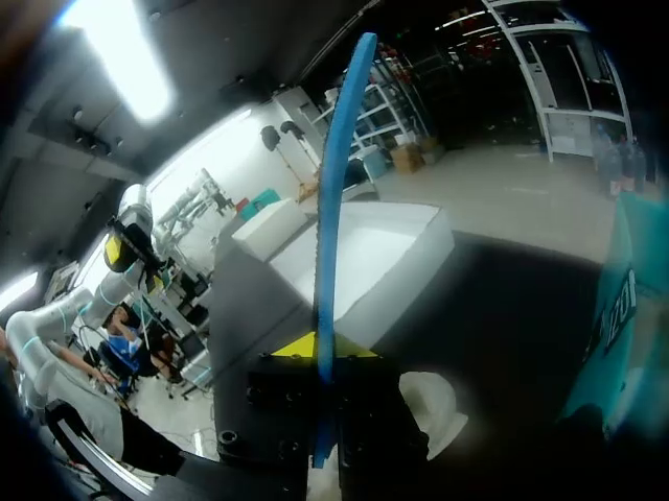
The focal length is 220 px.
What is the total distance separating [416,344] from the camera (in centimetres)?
29.8

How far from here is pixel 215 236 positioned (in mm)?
3992

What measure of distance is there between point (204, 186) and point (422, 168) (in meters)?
2.82

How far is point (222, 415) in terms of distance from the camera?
0.36m

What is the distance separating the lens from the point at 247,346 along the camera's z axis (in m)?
0.53

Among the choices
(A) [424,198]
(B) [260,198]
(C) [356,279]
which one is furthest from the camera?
(A) [424,198]

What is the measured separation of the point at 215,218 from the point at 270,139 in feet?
6.38

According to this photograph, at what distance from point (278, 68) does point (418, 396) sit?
5333 millimetres

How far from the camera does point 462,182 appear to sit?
2.00m

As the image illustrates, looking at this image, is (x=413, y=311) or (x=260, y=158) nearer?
(x=413, y=311)

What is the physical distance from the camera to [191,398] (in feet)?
5.11

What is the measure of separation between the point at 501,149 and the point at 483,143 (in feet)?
1.57

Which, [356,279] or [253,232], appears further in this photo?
[253,232]

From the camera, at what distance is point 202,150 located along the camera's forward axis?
11.783ft

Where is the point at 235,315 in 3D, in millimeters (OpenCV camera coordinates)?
(-327, 227, 712)

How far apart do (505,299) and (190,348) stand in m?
2.13

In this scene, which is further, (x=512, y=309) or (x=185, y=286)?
(x=185, y=286)

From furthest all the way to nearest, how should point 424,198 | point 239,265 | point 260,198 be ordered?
point 424,198
point 260,198
point 239,265

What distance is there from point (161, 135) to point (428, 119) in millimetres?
4982

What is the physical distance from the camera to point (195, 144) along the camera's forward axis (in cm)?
348.7

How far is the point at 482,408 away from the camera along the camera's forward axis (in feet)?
0.54

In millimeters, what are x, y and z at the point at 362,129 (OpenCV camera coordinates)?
(654, -2332, 3734)

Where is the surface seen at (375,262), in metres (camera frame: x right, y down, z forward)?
(0.114, 0.026, 0.518)
